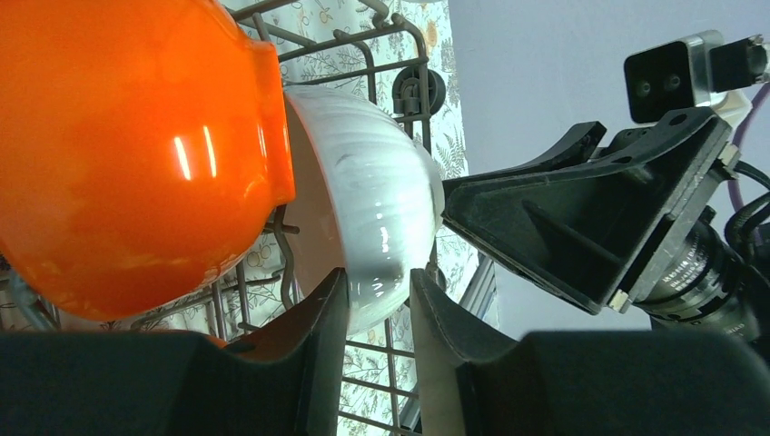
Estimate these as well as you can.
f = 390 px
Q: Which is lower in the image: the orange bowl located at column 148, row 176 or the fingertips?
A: The fingertips are lower in the image.
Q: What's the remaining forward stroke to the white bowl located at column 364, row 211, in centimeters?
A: 0.7 cm along the approach axis.
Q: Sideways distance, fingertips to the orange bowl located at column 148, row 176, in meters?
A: Roughly 0.050 m left.
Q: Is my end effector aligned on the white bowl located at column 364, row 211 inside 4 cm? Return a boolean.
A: true
